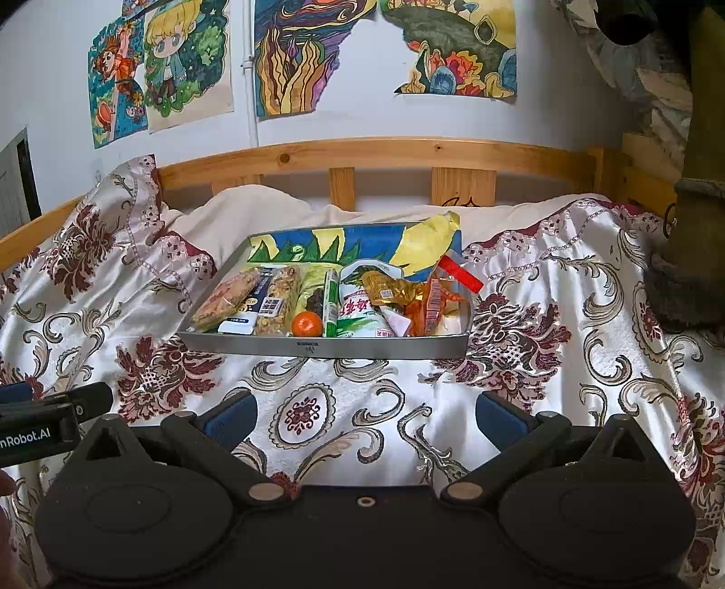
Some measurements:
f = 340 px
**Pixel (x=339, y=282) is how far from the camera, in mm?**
I'd say 457 mm.

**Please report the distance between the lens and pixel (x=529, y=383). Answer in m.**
That's 0.274 m.

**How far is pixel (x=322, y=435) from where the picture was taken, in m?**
Somewhere near 0.273 m.

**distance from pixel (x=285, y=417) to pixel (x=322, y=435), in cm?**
I get 5.1 cm.

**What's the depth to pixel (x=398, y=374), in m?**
The camera is 0.334 m from pixel (x=398, y=374).

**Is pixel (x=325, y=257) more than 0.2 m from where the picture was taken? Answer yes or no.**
Yes

